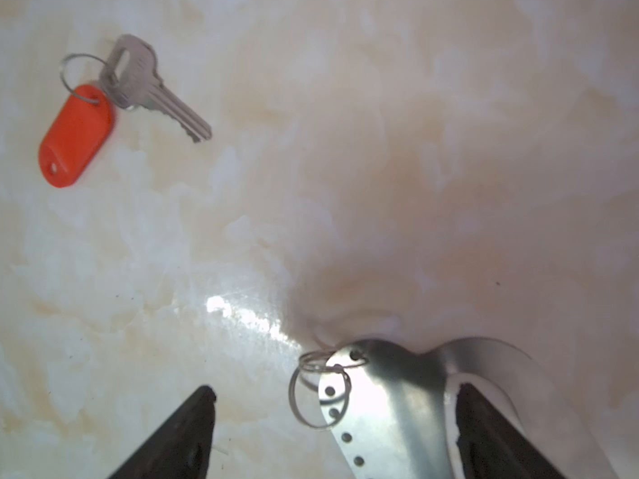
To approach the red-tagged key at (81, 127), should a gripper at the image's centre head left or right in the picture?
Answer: left
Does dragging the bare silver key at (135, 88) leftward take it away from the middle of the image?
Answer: yes
